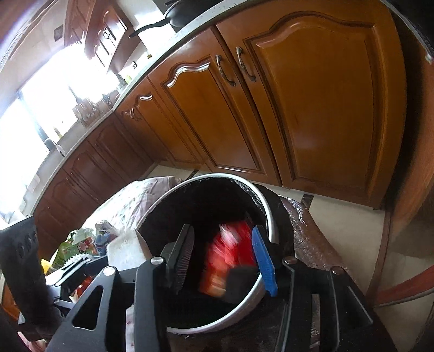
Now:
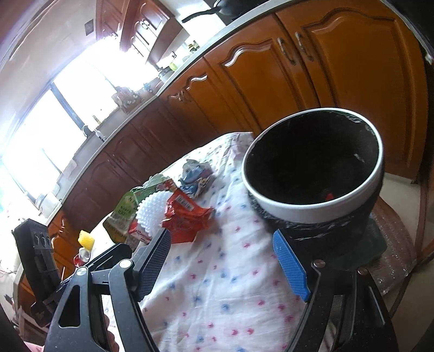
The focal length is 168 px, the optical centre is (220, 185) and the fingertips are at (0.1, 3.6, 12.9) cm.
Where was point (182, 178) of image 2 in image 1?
[95, 240]
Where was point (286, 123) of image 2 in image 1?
[183, 189]
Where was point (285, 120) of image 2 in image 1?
[182, 183]
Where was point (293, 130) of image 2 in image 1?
[193, 195]
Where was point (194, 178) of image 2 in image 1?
[103, 242]
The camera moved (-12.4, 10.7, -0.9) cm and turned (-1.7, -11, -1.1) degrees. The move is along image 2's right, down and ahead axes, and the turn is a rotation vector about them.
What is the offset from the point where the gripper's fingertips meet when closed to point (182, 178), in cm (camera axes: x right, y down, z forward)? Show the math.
Match in image 1: (95, 240)
Lens distortion: too large to triangulate
Depth by eye: about 29.9 cm
Right of the camera = (x - centre x) * depth / focal length = (182 - 220) * 29.9 / 168 = -6.8 cm
Down from the camera = (y - centre y) * depth / focal length = (178 - 185) * 29.9 / 168 = -1.2 cm
From the fingertips = (right, down, depth) - fingertips = (-6.8, -1.2, 29.9) - (0.1, 3.6, 12.9) = (-6.9, -4.8, 17.0) cm
Is that point where the fingertips would close? no
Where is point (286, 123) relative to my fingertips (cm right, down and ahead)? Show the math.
Match in image 1: (183, 189)
Lens distortion: too large to triangulate
Depth by eye: about 26.0 cm
Right of the camera: about 11.4 cm
Down from the camera: about -10.8 cm
From the fingertips = (right, down, depth) - fingertips = (11.4, -10.8, 26.0) - (0.1, 3.6, 12.9) = (11.3, -14.4, 13.1) cm
Is that point where the fingertips would close? no
